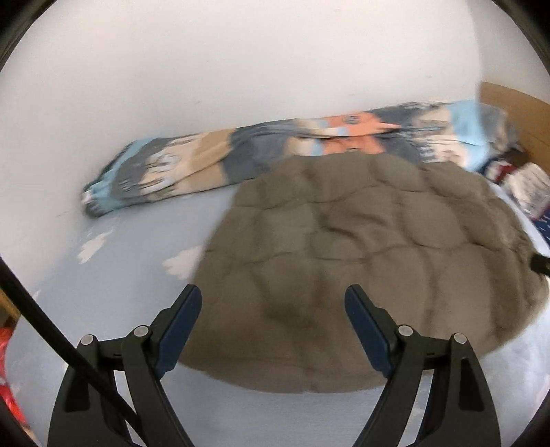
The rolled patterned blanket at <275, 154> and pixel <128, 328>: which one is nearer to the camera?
Pixel <128, 328>.
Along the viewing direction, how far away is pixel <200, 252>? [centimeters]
36.4 cm.
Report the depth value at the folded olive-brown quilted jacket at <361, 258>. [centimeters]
16.6 cm.
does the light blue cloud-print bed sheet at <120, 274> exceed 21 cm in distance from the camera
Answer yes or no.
Yes.
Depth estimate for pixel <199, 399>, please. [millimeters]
158 mm.
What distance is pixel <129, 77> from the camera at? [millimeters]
708 mm.
